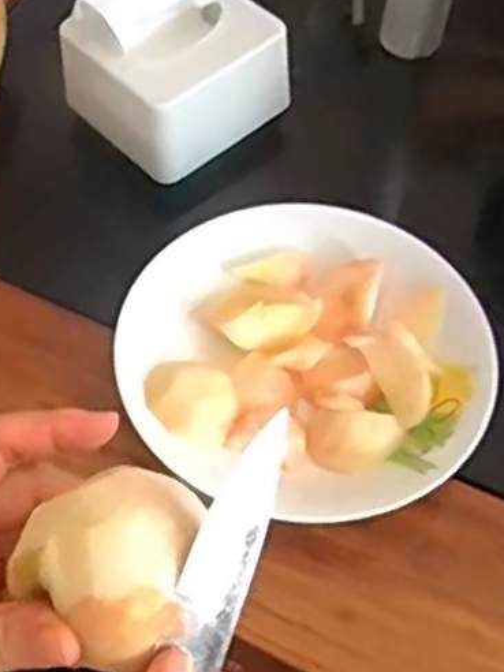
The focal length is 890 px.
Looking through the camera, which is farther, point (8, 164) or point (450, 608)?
point (8, 164)

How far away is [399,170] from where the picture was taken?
78.9 cm

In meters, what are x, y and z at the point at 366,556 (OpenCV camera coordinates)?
(0.057, 0.112, 0.455)

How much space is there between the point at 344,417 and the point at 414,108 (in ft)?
1.304

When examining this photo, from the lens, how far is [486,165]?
2.552ft

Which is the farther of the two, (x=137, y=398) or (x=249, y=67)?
(x=249, y=67)

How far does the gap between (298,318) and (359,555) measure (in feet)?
0.432

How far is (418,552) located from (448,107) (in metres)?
0.441

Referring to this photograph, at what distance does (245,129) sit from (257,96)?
2.3cm

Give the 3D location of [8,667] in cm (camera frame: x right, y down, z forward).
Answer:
(-7.3, 9.9, 25.9)

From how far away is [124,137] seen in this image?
1.850 feet

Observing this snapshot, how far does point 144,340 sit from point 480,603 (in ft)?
0.713

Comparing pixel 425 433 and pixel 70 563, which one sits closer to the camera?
pixel 70 563

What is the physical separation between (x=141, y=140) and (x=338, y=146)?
10.67 inches

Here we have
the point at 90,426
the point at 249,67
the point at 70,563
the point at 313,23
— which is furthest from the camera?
the point at 313,23

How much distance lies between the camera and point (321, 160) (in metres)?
0.780

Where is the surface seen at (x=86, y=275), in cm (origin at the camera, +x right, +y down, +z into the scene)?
(-12.5, -4.6, 66.2)

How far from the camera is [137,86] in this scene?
0.537 metres

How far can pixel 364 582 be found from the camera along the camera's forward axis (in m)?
0.445

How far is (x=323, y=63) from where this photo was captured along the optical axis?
75.5 cm

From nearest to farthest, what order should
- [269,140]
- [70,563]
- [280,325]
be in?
[70,563] < [280,325] < [269,140]

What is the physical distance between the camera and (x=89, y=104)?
1.903ft

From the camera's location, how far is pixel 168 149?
1.814ft
